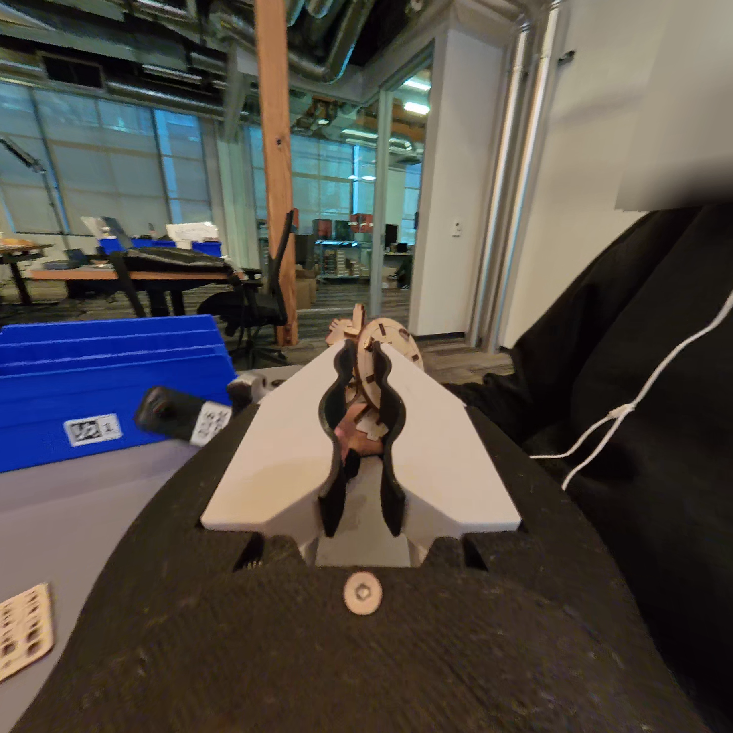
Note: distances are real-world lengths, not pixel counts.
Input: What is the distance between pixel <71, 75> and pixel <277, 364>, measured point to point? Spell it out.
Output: seventeen feet
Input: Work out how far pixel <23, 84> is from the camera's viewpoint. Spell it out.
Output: fourteen feet
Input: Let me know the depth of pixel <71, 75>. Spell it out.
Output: fourteen feet
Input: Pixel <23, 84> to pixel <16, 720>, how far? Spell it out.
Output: twenty-four feet
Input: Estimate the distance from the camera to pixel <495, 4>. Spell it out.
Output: seven feet
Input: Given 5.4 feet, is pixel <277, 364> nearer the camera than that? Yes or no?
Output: no
